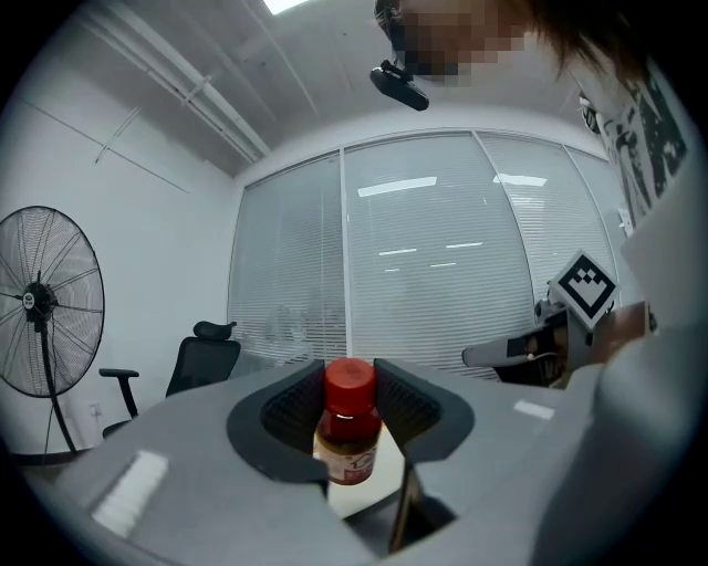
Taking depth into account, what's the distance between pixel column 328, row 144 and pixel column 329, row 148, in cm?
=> about 8.8 centimeters
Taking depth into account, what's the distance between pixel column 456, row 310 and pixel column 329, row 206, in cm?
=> about 106.4 centimeters
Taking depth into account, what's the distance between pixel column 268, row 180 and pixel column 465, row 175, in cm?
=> about 168.9 centimeters
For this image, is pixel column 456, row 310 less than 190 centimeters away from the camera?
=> yes
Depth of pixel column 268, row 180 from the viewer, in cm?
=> about 138.4 centimeters
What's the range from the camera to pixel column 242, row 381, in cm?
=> about 6.9 centimeters
